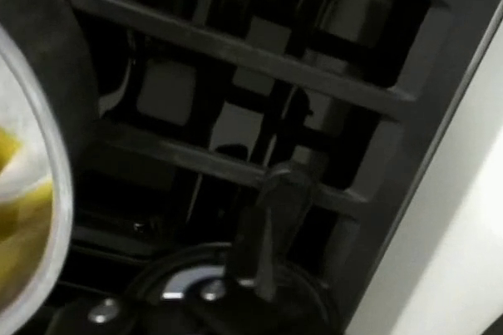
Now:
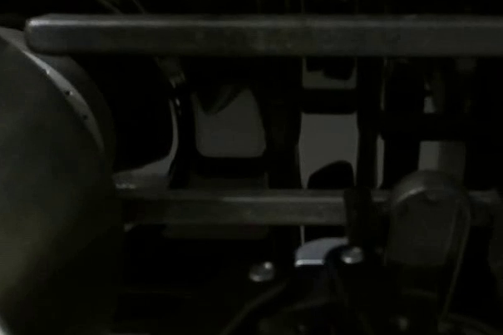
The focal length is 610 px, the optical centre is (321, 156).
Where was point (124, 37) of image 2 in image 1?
[139, 21]
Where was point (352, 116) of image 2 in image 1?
[260, 116]
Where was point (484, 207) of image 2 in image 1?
[325, 195]
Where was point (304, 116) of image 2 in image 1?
[226, 104]
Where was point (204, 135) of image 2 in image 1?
[148, 97]
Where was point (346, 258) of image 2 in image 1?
on the gripper
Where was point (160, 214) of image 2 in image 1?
[117, 141]
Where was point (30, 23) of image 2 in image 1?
out of view
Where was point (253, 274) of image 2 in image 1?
on the gripper
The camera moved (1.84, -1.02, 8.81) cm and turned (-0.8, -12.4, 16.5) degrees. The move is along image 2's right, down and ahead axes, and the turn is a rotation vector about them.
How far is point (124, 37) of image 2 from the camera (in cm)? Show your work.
Same point in image 1: (139, 21)
Lens distortion: small
Corrected for the turn = (139, 21) rotated by (0.8, 12.4, -16.5) degrees = (244, 55)
Shift in x = 244 - 124 = 120 px
Pixels from centre = 244 - 321 = -77 px
Depth = (focal length · move right - pixels from centre · move ahead) / shift = (610 · 1.84 - (-77) · 8.81) / 120 = (1122.4 - (-678.37)) / 120 = 1800.77 / 120 = 15.0 cm
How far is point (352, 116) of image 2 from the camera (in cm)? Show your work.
Same point in image 1: (260, 116)
Lens distortion: small
Corrected for the turn = (260, 116) rotated by (0.8, 12.4, -16.5) degrees = (381, 108)
Shift in x = 381 - 352 = 29 px
Pixels from centre = 381 - 321 = 60 px
Depth = (focal length · move right - pixels from centre · move ahead) / shift = (610 · 1.84 - 60 · 8.81) / 29 = (1122.4 - 528.6) / 29 = 593.8 / 29 = 20.5 cm
